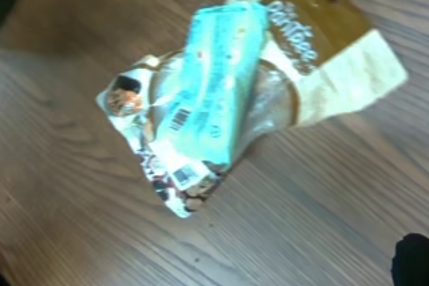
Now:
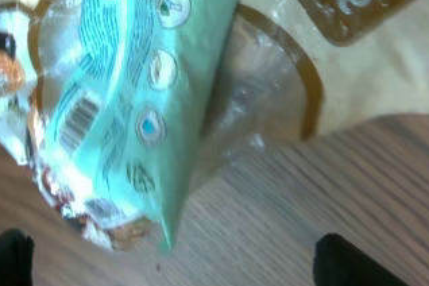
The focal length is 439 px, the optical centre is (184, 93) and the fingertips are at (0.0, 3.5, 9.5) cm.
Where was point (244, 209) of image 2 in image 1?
[262, 179]
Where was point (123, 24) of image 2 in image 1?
[206, 70]
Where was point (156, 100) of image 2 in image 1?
[225, 96]
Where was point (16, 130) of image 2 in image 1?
[136, 134]
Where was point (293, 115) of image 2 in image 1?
[285, 109]
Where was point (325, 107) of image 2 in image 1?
[300, 106]
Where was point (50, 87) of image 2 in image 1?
[159, 108]
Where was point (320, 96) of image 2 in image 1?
[298, 100]
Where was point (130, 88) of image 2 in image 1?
[210, 94]
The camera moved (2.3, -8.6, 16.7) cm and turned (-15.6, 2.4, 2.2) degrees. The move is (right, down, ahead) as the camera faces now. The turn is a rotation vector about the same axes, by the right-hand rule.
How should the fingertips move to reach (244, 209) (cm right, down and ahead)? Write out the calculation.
In image 1: (262, 179)
Lens distortion: small
Without the rotation = (262, 179) rotated by (15.6, -2.4, -2.2) degrees = (243, 56)
Shift in y = 56 - 209 = -153 px
Pixels from centre = 56 - 93 = -37 px
Depth = (focal length * move down - pixels from centre * move ahead) / shift = (439 * (-8.6) - (-37) * 16.7) / (-153) = (-3775.4 - (-617.9)) / (-153) = -3157.5 / (-153) = 20.6 cm
Right of the camera = (x - centre x) * depth / focal length = (244 - 184) * 20.6 / 439 = 2.8 cm
Down from the camera = (y - centre y) * depth / focal length = (209 - 93) * 20.6 / 439 = 5.4 cm
Offset = (right, down, depth) - fingertips = (2.8, 5.4, 20.6) - (0.0, 3.5, 9.5) = (2.8, 1.9, 11.1) cm
Between the fingers? no
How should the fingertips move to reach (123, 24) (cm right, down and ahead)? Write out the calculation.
In image 1: (206, 70)
Lens distortion: small
Without the rotation = (206, 70) rotated by (15.6, -2.4, -2.2) degrees = (185, -55)
Shift in y = -55 - 24 = -79 px
Pixels from centre = -55 - 93 = -148 px
Depth = (focal length * move down - pixels from centre * move ahead) / shift = (439 * (-8.6) - (-148) * 16.7) / (-79) = (-3775.4 - (-2471.6)) / (-79) = -1303.8 / (-79) = 16.5 cm
Right of the camera = (x - centre x) * depth / focal length = (123 - 184) * 16.5 / 439 = -2.3 cm
Down from the camera = (y - centre y) * depth / focal length = (24 - 93) * 16.5 / 439 = -2.6 cm
Offset = (right, down, depth) - fingertips = (-2.3, -2.6, 16.5) - (0.0, 3.5, 9.5) = (-2.3, -6.1, 7.0) cm
Between the fingers? no
